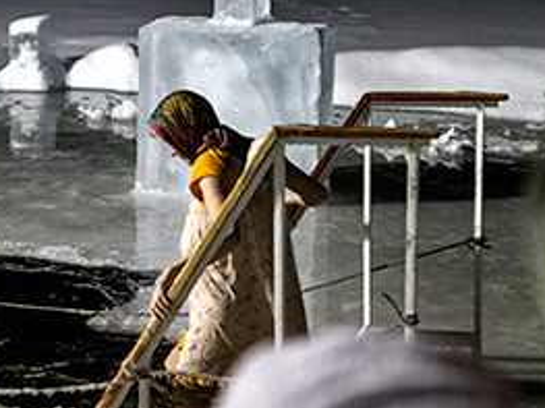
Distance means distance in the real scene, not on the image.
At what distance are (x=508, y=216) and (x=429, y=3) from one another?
60.0 ft

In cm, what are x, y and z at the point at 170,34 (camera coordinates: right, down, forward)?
(-70, -116, 1077)

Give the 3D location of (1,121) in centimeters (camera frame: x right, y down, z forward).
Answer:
(-243, -74, 1392)

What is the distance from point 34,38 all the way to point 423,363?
1550cm

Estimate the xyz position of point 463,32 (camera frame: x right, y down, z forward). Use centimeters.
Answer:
(265, -239, 2232)

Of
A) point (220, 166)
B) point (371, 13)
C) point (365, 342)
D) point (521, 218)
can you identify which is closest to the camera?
point (365, 342)

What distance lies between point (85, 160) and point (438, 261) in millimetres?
4195

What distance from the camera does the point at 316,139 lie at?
445cm

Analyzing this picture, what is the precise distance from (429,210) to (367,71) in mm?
6022

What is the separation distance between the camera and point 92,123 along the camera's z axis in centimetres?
1378

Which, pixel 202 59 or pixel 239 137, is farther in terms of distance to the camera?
pixel 202 59

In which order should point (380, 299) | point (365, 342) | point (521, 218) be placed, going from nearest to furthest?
point (365, 342) < point (380, 299) < point (521, 218)

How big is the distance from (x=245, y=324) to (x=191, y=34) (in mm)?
5667

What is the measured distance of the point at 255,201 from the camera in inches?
209

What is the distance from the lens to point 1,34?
2186 centimetres

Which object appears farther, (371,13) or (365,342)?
(371,13)

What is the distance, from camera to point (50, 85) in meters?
16.1

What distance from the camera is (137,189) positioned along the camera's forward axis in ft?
34.8

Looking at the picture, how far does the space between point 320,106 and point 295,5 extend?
16755 mm

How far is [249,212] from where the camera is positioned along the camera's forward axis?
528cm

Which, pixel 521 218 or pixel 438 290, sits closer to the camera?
pixel 438 290

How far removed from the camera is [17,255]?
8.62 meters

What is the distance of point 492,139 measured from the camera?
40.9 feet
